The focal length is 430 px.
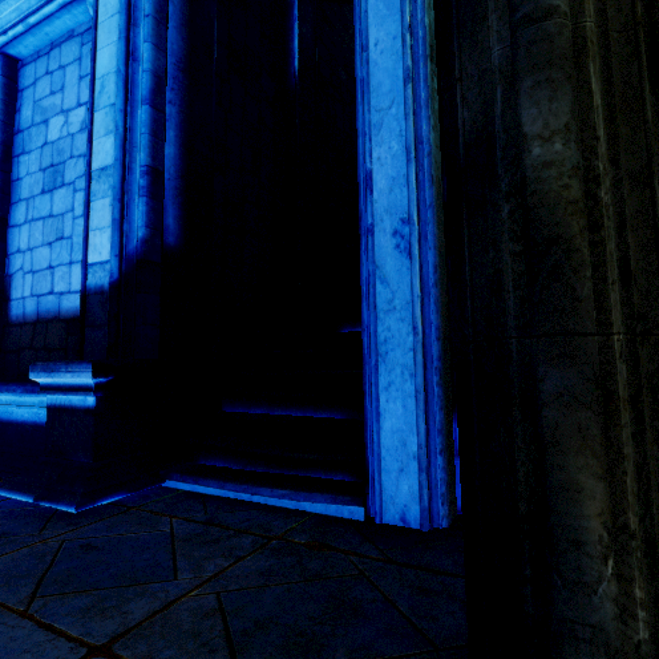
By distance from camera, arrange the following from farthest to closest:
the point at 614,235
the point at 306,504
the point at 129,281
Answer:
the point at 129,281 > the point at 306,504 > the point at 614,235

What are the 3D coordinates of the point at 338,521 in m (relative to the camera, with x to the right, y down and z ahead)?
(0.08, 1.39, 3.16)

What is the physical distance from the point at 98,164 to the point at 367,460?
4.02 m

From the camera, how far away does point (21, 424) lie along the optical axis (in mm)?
5240

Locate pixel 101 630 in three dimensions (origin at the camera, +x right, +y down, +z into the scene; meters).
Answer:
(-1.01, 1.34, 2.01)

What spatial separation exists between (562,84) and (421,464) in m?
2.42

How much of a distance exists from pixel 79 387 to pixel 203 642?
2857 millimetres

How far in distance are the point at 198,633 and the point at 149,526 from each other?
145 cm

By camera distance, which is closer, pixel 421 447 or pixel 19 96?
pixel 421 447

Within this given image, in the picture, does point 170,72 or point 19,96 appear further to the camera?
point 19,96

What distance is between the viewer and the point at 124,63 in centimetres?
439

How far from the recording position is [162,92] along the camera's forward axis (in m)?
4.60

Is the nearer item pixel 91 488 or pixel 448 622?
pixel 448 622

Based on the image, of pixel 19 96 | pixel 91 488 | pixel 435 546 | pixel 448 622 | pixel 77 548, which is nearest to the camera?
pixel 448 622

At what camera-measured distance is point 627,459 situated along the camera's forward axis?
1.12 meters

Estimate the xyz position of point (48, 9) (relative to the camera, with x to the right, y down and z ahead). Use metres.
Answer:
(-3.43, -3.93, 5.23)

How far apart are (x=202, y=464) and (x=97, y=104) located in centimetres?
396

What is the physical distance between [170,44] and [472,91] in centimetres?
453

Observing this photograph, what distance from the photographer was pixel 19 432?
5.26m

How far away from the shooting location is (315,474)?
3779 millimetres

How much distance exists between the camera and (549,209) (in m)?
1.17

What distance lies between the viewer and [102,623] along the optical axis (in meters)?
2.06

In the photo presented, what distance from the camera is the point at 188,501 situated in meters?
3.73
